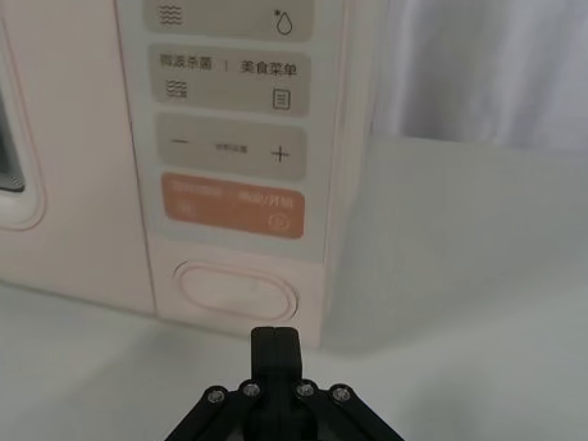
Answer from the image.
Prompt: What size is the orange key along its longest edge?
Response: About 2.3 inches

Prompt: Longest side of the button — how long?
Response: About 2.2 inches

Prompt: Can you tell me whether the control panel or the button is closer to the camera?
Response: The control panel

